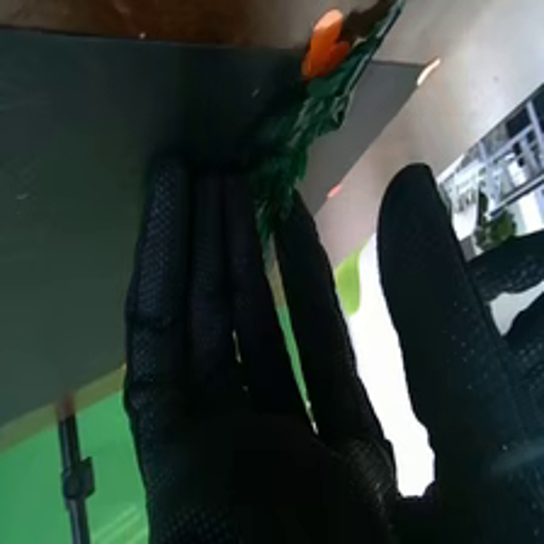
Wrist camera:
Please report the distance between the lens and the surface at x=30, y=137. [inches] Approximately 3.2 inches.
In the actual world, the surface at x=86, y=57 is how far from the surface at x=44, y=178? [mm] Best guess: 37 millimeters.
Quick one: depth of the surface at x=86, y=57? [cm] 7.3 centimeters from the camera.
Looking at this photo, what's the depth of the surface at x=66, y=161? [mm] It's 91 millimeters away.
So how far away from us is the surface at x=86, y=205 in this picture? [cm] Approximately 10.9 centimeters.
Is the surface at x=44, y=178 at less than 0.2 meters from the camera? yes
